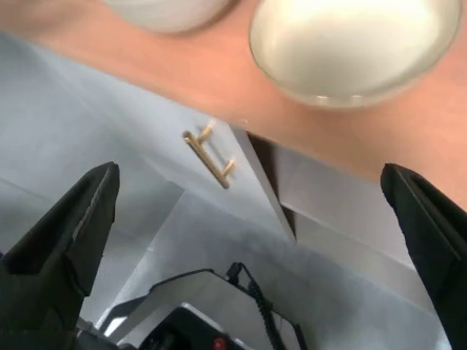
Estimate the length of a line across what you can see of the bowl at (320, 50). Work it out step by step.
Real size ≈ 14.6 cm
Opposite edges: (251, 50), (446, 50)
Size in pixels = 446 − 251 = 195 px
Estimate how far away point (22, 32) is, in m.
0.464
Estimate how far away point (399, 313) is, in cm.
81.6
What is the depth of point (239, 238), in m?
1.039
